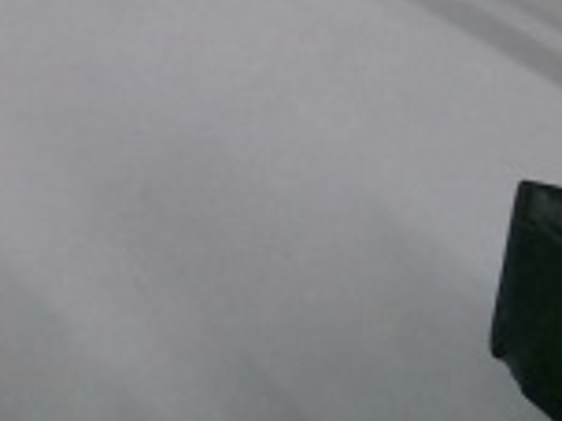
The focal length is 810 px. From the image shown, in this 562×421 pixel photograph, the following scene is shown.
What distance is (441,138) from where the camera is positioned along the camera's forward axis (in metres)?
0.17

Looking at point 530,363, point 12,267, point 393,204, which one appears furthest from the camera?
point 393,204

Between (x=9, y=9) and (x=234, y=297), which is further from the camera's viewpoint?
(x=9, y=9)

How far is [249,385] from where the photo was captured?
0.14m

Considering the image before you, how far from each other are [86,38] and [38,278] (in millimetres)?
63

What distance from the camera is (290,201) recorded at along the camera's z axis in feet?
0.52

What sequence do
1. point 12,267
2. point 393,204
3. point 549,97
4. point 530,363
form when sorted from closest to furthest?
point 530,363 < point 12,267 < point 393,204 < point 549,97

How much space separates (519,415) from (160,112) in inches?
3.36

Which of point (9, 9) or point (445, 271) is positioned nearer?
point (445, 271)

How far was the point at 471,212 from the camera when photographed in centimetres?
16.2

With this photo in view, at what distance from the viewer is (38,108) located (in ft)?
0.53

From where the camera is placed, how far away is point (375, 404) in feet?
0.45

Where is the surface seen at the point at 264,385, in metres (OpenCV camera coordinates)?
(-0.003, 0.029, 0.136)

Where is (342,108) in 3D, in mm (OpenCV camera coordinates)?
(12, -21, 174)

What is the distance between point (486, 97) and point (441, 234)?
0.126 feet

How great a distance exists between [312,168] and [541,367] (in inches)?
2.96

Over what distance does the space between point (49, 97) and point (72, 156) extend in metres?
0.02

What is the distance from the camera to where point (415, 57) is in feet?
0.61

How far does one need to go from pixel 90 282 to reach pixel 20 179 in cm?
2.7

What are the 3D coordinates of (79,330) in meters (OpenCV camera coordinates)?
(-0.035, 0.021, 0.136)

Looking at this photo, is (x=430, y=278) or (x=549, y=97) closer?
(x=430, y=278)

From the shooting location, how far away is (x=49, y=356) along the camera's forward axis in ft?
0.43

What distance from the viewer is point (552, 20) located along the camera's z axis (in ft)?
0.65
